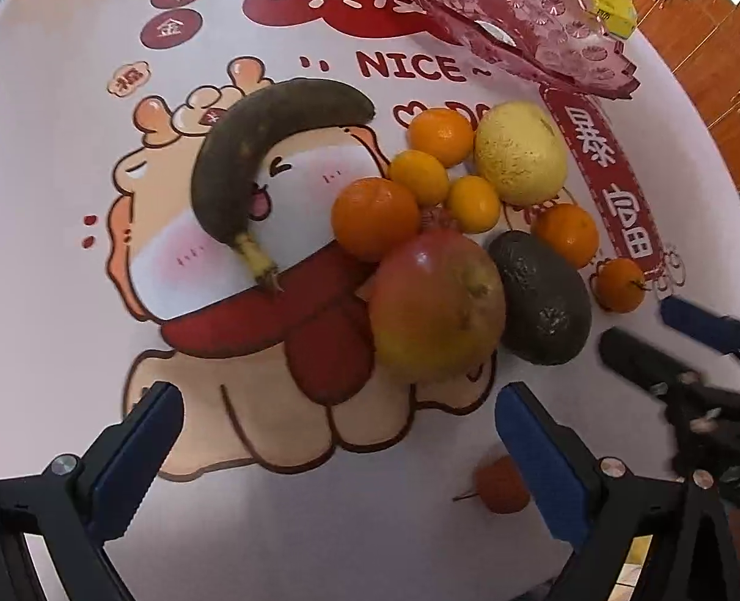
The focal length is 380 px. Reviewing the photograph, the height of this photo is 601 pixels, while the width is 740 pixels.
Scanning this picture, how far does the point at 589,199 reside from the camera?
269mm

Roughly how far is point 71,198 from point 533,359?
285 mm

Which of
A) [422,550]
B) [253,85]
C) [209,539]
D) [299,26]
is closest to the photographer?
[209,539]

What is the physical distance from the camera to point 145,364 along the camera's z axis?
0.541ft

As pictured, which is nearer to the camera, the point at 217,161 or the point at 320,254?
the point at 217,161

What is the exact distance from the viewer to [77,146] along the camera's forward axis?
17.9 cm

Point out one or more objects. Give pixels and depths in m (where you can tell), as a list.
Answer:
- empty pink glass bowl (509, 7)
- dark avocado (542, 296): 0.175 m
- red apple (435, 306): 0.142 m
- small red fruit (503, 485): 0.169 m
- yellow pear (518, 152): 0.188 m
- dark banana (252, 147): 0.182 m

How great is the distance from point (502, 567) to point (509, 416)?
0.518ft

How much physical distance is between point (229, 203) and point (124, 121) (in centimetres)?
11.7

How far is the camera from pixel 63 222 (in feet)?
0.549

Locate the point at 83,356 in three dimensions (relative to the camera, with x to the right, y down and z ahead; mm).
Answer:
(-151, 32, 156)

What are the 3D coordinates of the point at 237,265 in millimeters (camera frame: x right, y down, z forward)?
(-70, -18, 189)

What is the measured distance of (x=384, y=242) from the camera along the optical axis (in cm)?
18.0

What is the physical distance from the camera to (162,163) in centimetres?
19.1

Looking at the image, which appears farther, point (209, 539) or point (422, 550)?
point (422, 550)

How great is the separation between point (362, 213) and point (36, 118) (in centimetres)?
26.5

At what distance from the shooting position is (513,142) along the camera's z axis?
0.187m

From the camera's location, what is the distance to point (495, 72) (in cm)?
28.3
